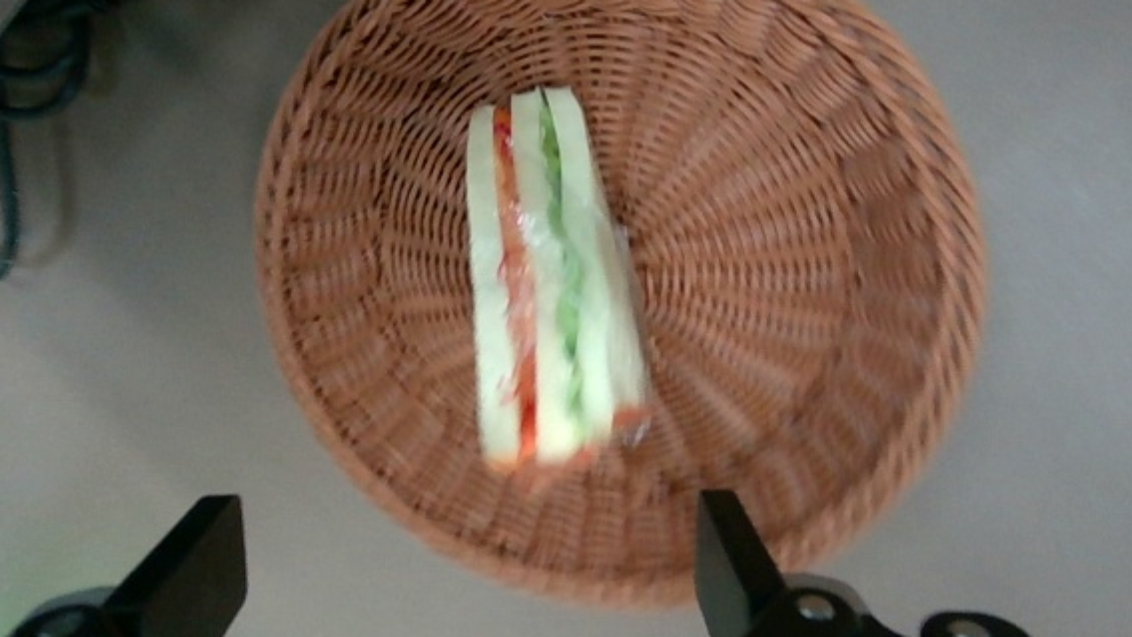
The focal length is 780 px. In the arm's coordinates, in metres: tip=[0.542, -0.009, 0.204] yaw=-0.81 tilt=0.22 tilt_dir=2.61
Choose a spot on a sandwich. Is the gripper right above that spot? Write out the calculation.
Sandwich: pixel (554, 286)
Where the gripper would land: (600, 334)
Error right in the picture ~ -0.017 m
Error up in the picture ~ 0.014 m
Picture right, in the arm's axes = (cos(yaw), sin(yaw)) = (cos(-0.81), sin(-0.81)) = (0.689, -0.724)
Picture up, in the arm's axes = (-sin(yaw), cos(yaw)) = (0.724, 0.689)
Move = error right * picture right + error up * picture up = -0.017 * (0.689, -0.724) + 0.014 * (0.724, 0.689) = (-0.002, 0.022) m
Target = tip + move = (0.542, -0.009) + (-0.002, 0.022) = (0.540, 0.013) m
Length of the move = sqrt((-0.002)**2 + 0.022**2) = 0.022 m
Lined up (within 0.02 m)? 0.022 >= 0.02, so no
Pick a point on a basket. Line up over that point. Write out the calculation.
Basket: pixel (809, 196)
Where the gripper would land: (600, 334)
Error right in the picture ~ 0.073 m
Error up in the picture ~ 0.034 m
Picture right, in the arm's axes = (cos(yaw), sin(yaw)) = (cos(-0.81), sin(-0.81)) = (0.689, -0.724)
Picture up, in the arm's axes = (-sin(yaw), cos(yaw)) = (0.724, 0.689)
Move = error right * picture right + error up * picture up = 0.073 * (0.689, -0.724) + 0.034 * (0.724, 0.689) = (0.075, -0.029) m
Target = tip + move = (0.542, -0.009) + (0.075, -0.029) = (0.617, -0.038) m
Length of the move = sqrt(0.075**2 + (-0.029)**2) = 0.080 m
Lined up to begin with (within 0.02 m)? 0.080 >= 0.02, so no
